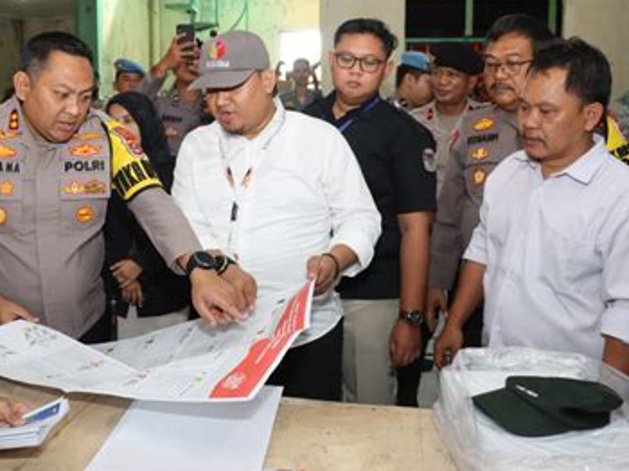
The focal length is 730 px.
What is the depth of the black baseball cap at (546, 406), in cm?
107.5
